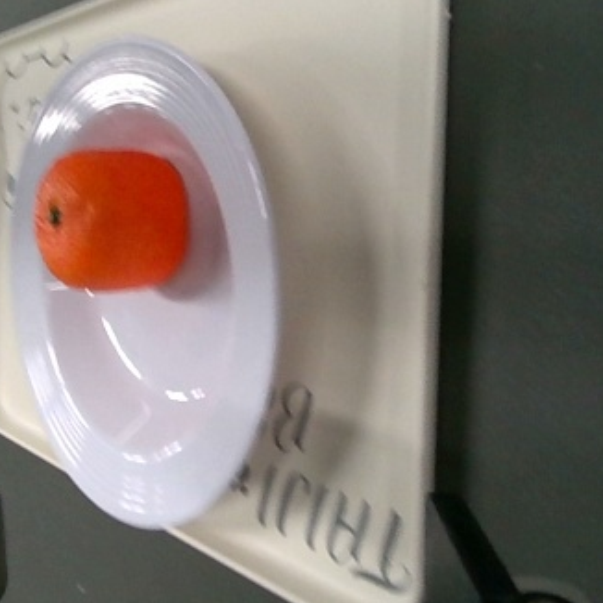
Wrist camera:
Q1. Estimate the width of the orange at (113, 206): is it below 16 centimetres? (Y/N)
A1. Y.

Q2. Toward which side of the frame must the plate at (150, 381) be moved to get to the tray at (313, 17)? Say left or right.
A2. Right.

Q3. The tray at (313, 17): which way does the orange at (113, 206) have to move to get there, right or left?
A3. Right.

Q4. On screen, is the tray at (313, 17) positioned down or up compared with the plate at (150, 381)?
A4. Up.

